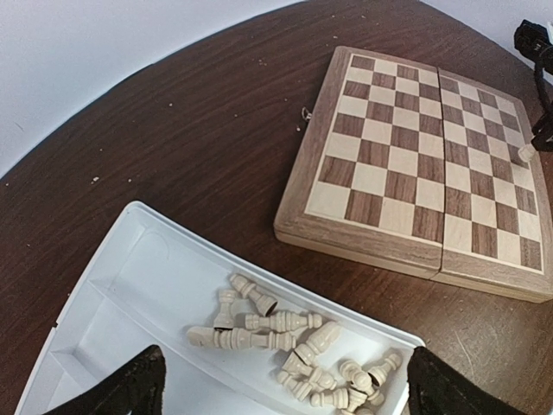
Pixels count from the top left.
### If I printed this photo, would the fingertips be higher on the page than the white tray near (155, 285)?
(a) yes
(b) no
b

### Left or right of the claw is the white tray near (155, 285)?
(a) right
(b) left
b

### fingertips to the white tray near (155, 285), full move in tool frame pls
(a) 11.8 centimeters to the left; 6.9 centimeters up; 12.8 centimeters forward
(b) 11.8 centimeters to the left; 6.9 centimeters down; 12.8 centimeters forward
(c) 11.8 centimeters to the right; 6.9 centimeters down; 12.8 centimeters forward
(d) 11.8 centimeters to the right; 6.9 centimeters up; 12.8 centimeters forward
b

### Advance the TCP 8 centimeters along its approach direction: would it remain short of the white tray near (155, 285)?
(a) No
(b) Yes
b

